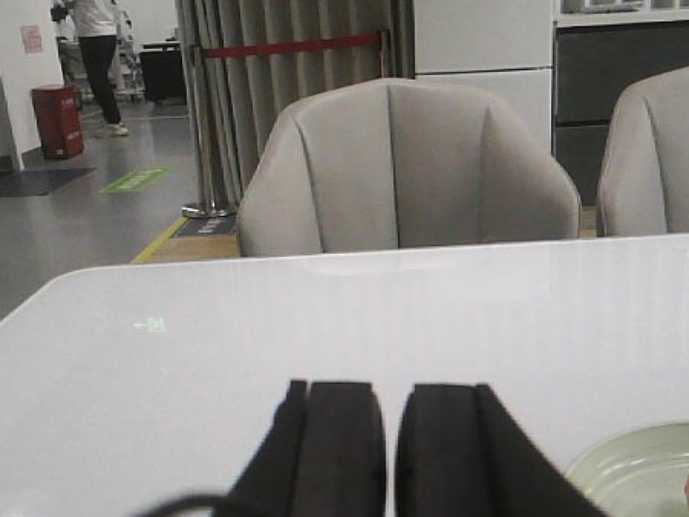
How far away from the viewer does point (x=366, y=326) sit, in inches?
27.0in.
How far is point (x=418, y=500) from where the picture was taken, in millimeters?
89mm.
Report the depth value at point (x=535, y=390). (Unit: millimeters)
542mm.
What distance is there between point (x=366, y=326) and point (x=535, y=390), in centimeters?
19.0cm.
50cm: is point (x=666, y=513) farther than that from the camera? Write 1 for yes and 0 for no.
0
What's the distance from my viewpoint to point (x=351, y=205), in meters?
1.156m.
